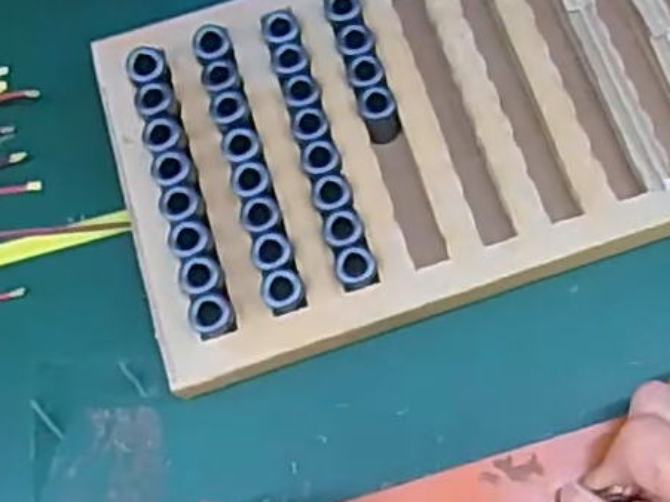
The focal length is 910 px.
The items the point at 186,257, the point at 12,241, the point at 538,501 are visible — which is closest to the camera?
the point at 538,501

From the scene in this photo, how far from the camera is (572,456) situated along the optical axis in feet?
1.209

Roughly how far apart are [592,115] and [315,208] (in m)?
0.139

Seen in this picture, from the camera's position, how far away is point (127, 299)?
16.89 inches

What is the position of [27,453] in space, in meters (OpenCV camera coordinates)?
(-0.127, 0.084, 0.414)

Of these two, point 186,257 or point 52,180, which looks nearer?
point 186,257

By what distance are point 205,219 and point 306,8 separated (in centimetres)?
11.2

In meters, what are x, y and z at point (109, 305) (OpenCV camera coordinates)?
(-0.099, 0.023, 0.429)

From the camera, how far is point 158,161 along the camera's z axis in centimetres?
41.6

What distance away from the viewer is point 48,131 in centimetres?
46.2

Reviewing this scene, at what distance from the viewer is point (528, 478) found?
1.212 feet

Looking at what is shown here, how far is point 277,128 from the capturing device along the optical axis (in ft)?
1.375

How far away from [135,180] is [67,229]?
4.9cm

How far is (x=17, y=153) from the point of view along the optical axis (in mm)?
456

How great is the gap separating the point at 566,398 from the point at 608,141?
4.76 inches

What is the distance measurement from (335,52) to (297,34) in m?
0.020

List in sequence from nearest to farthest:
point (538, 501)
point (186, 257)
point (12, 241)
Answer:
point (538, 501)
point (186, 257)
point (12, 241)

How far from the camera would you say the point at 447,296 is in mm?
389

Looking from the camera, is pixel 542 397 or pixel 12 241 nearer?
pixel 542 397

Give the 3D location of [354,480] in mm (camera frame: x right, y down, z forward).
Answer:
(9, 96, 394)

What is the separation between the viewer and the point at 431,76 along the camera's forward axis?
43.2 cm

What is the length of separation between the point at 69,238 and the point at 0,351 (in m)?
0.057

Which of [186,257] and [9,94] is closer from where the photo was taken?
[186,257]
